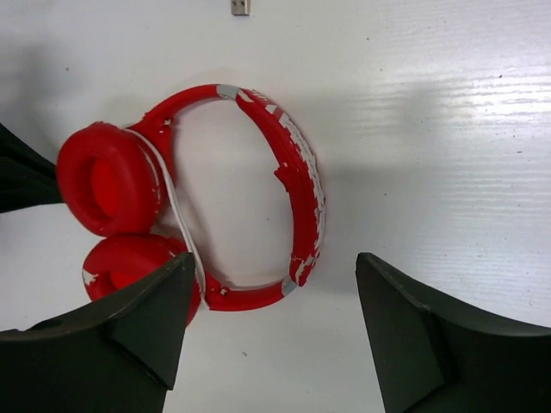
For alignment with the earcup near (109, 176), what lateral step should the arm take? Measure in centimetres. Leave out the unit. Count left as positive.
12.3
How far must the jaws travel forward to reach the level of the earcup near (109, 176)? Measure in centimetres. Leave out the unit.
10.1
